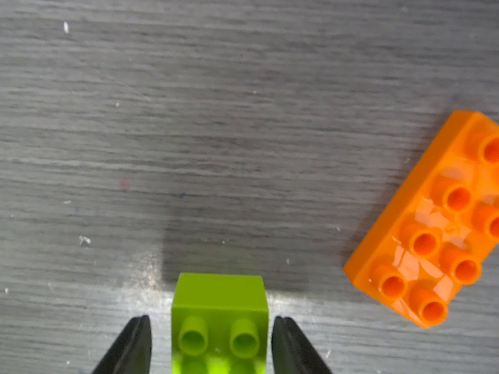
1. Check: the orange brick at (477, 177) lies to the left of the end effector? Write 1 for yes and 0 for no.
0
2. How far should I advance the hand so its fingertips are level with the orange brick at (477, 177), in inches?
0.7
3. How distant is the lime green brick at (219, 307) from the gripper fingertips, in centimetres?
1.0
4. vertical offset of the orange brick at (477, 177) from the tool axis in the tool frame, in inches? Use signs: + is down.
-1.7
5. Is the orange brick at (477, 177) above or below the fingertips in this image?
above
